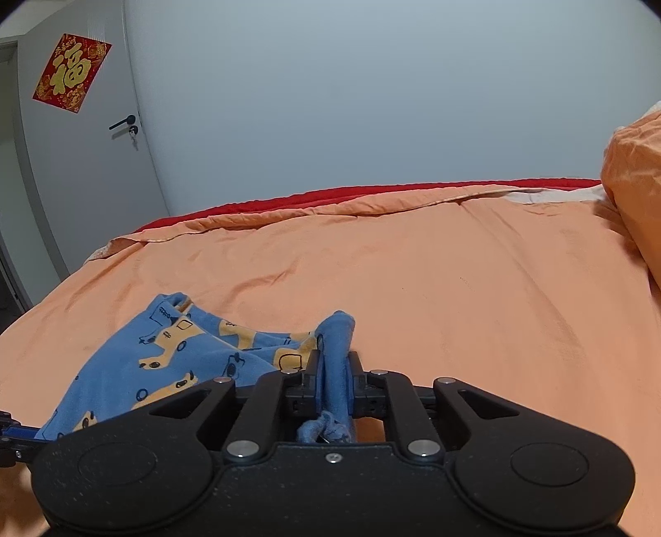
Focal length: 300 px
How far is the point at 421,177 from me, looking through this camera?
About 129.9 cm.

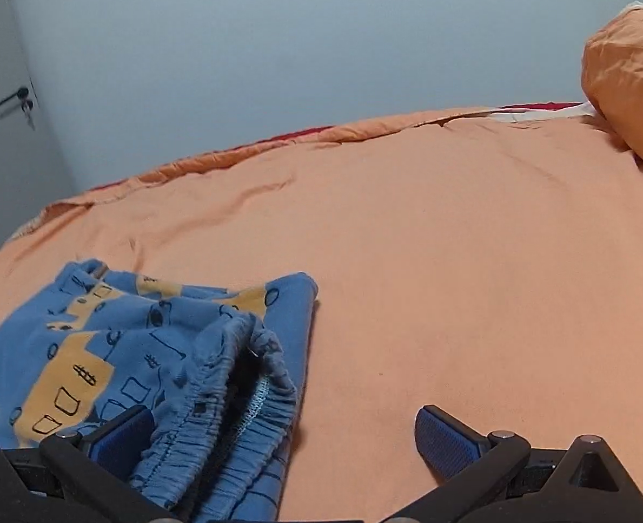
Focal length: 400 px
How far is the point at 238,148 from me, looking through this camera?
About 61.9 cm.

